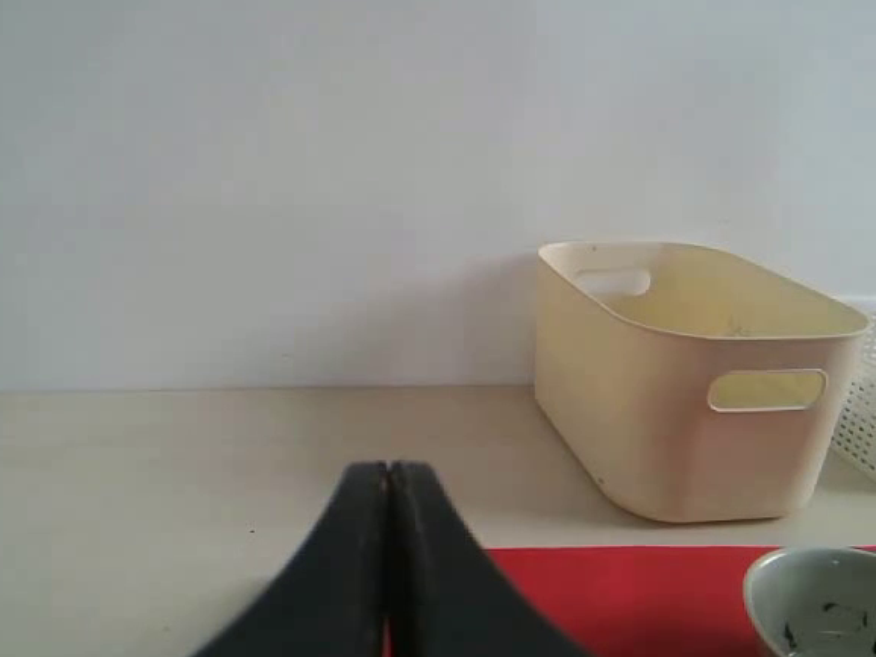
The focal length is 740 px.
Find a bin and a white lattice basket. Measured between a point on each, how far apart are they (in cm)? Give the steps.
Bin: pixel (681, 380), depth ≈ 46.2 cm
White lattice basket: pixel (863, 418), depth ≈ 58.3 cm
Offset across the image ≈ 19.1 cm
Depth offset = 58.3 - 46.2 = 12.1 cm
Distance = √(offset across the image² + depth offset²) = √(19.1² + 12.1²) = 22.6 cm
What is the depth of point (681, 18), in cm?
59.8
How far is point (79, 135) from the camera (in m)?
0.597
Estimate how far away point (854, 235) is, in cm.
68.1
